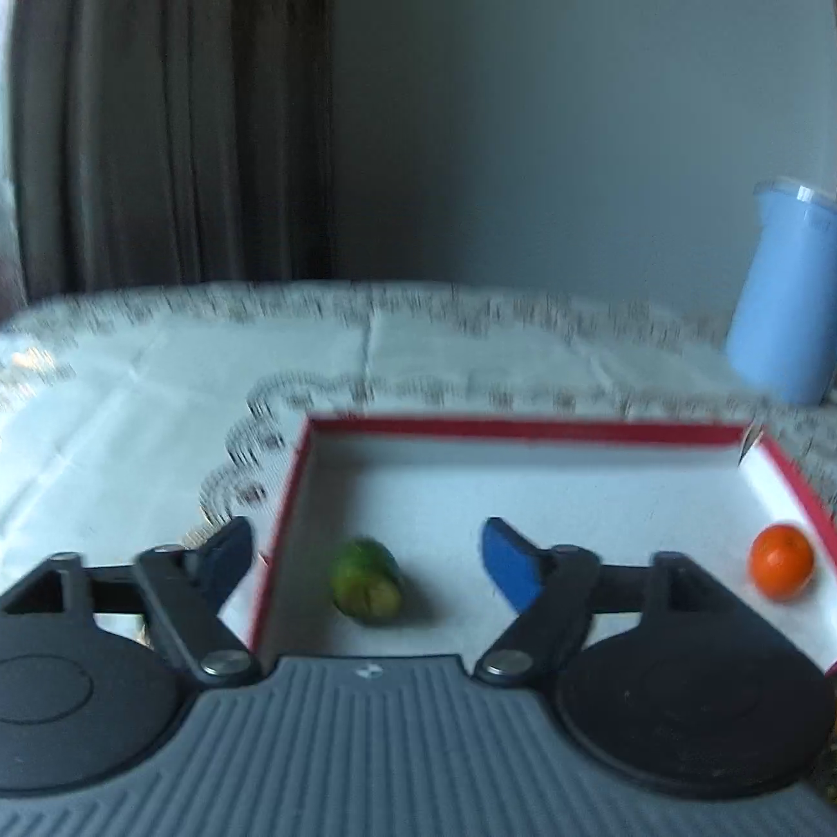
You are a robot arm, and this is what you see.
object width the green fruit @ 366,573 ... 0.028 meters.
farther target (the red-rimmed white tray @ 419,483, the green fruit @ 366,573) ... The red-rimmed white tray.
